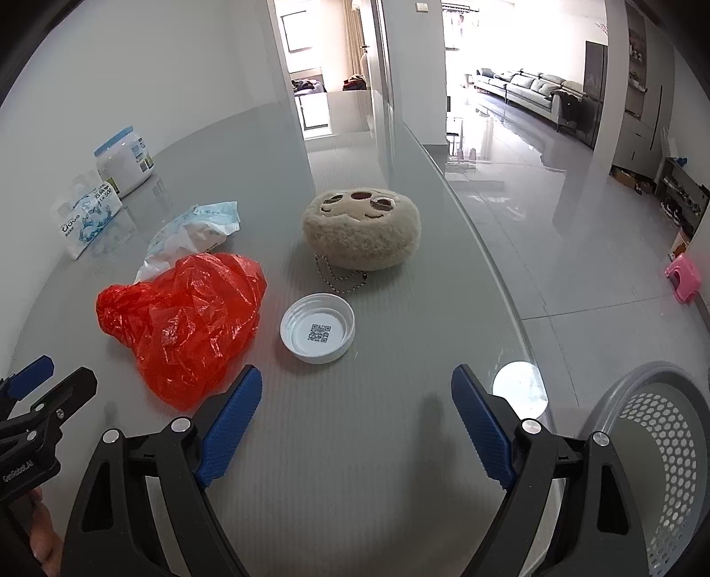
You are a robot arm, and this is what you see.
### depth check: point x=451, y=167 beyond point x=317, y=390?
yes

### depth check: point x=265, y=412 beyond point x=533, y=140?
no

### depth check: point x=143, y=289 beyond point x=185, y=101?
no

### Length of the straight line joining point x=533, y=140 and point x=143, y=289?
357.4 centimetres

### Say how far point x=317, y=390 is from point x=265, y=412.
3.0 centimetres

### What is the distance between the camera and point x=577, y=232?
123.7 centimetres

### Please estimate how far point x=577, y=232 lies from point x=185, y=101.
230.8 centimetres

